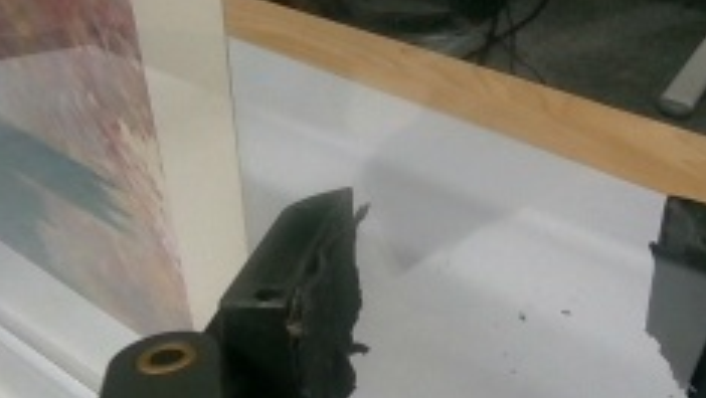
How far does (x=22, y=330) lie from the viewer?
299 mm

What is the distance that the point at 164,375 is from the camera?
69 millimetres

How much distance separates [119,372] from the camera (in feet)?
0.230

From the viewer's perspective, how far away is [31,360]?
28.7 cm

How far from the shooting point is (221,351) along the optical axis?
74mm

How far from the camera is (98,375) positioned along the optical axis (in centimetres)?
27.5

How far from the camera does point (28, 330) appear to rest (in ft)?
0.980
